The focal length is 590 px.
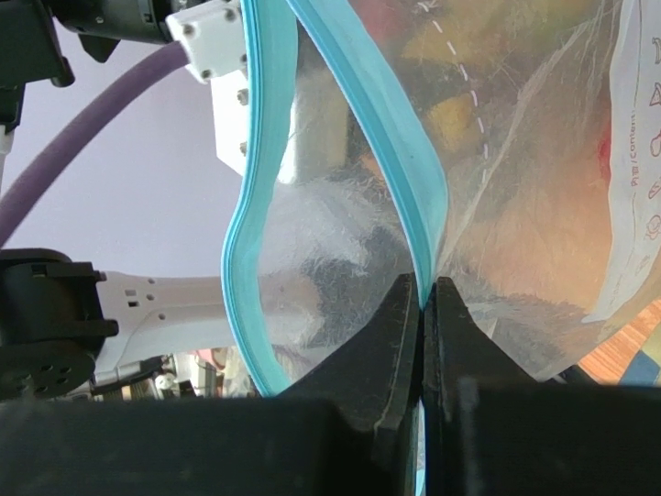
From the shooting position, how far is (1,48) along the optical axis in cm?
25.6

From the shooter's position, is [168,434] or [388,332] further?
[388,332]

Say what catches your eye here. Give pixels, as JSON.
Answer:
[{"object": "zipper", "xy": [269, 66]}, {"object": "zip-top bag", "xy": [532, 161]}, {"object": "white label", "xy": [648, 148]}]

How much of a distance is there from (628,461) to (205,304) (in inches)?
19.48

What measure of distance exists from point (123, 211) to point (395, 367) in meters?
0.792

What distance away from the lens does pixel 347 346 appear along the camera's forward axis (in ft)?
0.322

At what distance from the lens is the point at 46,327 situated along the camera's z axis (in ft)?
1.403

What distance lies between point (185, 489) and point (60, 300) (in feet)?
1.469

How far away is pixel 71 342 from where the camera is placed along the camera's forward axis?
16.96 inches

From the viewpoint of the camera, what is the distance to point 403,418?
2.88 inches

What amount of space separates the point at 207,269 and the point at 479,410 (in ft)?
2.956

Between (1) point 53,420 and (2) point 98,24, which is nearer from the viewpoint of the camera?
(1) point 53,420

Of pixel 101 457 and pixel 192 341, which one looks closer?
pixel 101 457

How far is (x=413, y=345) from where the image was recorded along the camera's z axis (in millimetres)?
97

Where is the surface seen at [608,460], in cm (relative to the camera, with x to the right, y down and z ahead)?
(1.5, 1.1, 3.0)

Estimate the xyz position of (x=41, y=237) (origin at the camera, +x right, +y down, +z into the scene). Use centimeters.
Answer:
(-35.7, -1.5, 80.5)

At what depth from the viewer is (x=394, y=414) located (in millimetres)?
69

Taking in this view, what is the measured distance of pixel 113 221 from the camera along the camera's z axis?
0.830 meters
